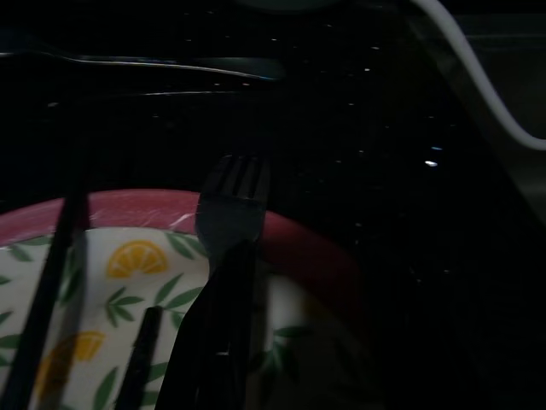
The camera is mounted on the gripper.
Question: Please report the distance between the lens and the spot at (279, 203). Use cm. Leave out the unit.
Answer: 15.0

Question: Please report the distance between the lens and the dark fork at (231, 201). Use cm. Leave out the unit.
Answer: 12.9

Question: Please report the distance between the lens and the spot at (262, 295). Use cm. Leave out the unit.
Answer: 11.1

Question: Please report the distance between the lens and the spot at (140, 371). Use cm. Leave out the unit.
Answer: 9.9

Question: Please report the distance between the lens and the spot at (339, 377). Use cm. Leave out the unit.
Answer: 9.9

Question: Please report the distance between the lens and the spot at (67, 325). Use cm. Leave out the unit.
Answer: 10.7

